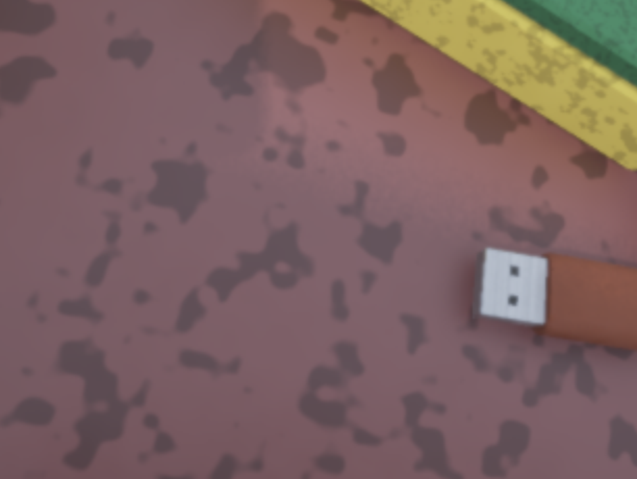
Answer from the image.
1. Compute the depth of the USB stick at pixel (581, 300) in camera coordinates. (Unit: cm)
11.4 cm
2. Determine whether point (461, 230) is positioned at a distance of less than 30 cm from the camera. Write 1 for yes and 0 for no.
1
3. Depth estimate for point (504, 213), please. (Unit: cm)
12.5 cm
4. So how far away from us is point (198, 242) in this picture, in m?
0.114 m
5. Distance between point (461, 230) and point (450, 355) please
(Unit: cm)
2.3 cm
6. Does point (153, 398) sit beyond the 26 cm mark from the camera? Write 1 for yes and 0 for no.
0
